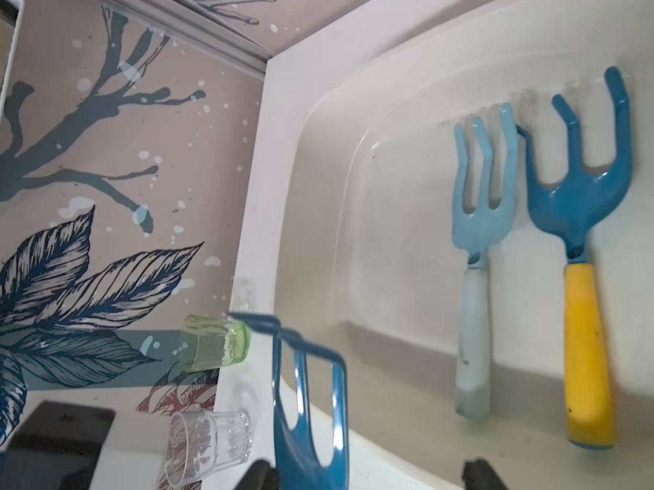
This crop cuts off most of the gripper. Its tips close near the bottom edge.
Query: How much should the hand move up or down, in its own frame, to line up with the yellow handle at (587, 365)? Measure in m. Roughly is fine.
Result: The up/down offset of the yellow handle at (587, 365) from the tool axis, in the gripper's own frame, is 0.08 m down.
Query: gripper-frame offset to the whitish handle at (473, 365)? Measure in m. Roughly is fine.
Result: Go 0.08 m to the right, 0.12 m down and 0.17 m forward.
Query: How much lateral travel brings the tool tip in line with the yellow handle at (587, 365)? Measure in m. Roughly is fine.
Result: Close to 0.13 m to the right.
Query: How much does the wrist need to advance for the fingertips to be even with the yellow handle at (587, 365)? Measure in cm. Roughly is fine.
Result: Roughly 13 cm.
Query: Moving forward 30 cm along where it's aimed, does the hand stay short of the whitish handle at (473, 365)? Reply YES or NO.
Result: NO.
